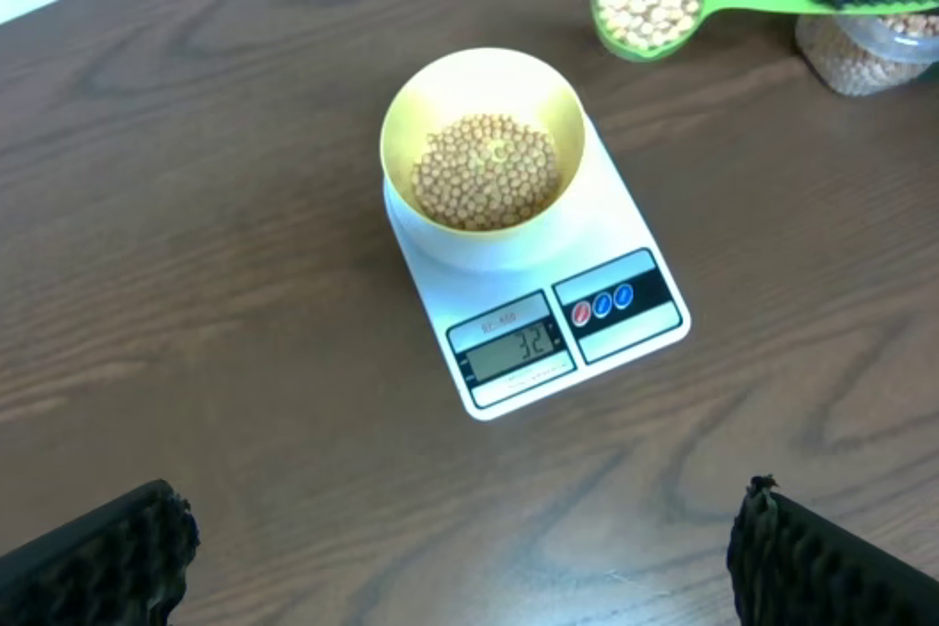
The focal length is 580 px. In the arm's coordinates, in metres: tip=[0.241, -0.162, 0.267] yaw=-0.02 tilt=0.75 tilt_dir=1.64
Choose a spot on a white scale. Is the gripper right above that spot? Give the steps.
White scale: pixel (546, 322)
Where the gripper would land: (499, 502)
Offset right in the image ≈ 0.030 m
Offset up in the image ≈ 0.109 m
Image right, in the arm's axes = (cos(yaw), sin(yaw)) = (cos(-0.02), sin(-0.02)) = (1.000, -0.020)
Image up, in the arm's axes = (-sin(yaw), cos(yaw)) = (0.020, 1.000)
Move = offset right × image right + offset up × image up = 0.030 × (1.000, -0.020) + 0.109 × (0.020, 1.000) = (0.032, 0.108) m
Goal = tip + move = (0.241, -0.162) + (0.032, 0.108) = (0.273, -0.054) m
Distance to move = √(0.032² + 0.108²) = 0.113 m
Lined up (within 0.02 m)? 0.113 ≥ 0.02, so no
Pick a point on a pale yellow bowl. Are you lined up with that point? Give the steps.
Pale yellow bowl: pixel (484, 80)
Where the gripper would land: (499, 502)
Offset right in the image ≈ -0.007 m
Offset up in the image ≈ 0.249 m
Image right, in the arm's axes = (cos(yaw), sin(yaw)) = (cos(-0.02), sin(-0.02)) = (1.000, -0.020)
Image up, in the arm's axes = (-sin(yaw), cos(yaw)) = (0.020, 1.000)
Move = offset right × image right + offset up × image up = -0.007 × (1.000, -0.020) + 0.249 × (0.020, 1.000) = (-0.002, 0.249) m
Goal = tip + move = (0.241, -0.162) + (-0.002, 0.249) = (0.239, 0.087) m
Distance to move = √((-0.002)² + 0.249²) = 0.249 m
Lined up (within 0.02 m)? 0.249 ≥ 0.02, so no
